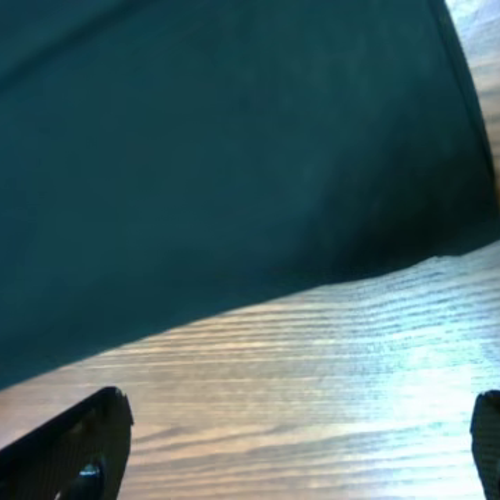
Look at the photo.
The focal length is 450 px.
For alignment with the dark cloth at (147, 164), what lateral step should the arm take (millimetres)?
left 73 millimetres
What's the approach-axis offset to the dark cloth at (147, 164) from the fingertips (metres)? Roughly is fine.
0.14 metres
